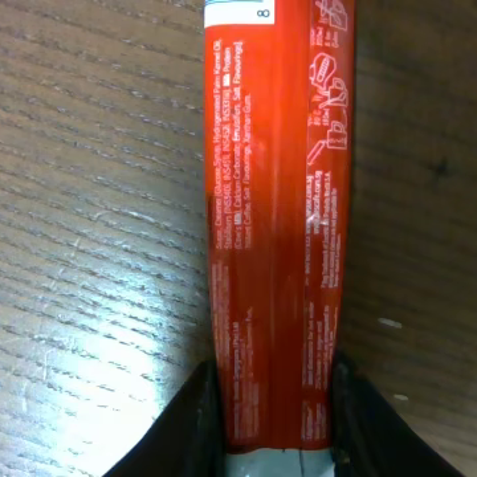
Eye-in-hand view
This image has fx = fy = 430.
Query: Which vertical way does the arm shift, in its camera's picture, to aim straight at the long red stick packet at <278, 48>? Use a full sentence.
Result: To point straight at the long red stick packet at <278, 48>, the robot's hand shifts in its camera picture up.
Query: How far does the hand have to reach forward to get level with the long red stick packet at <278, 48>? Use a full sentence.
Result: Along the tool axis, the long red stick packet at <278, 48> sits beyond the tool tip by 0.015m.
Query: Exercise: find the lateral displacement from the fingertips to the long red stick packet at <278, 48>. Use a full sentence.
Result: The horizontal offset in the image from the tool tip to the long red stick packet at <278, 48> is 0.003m to the right.
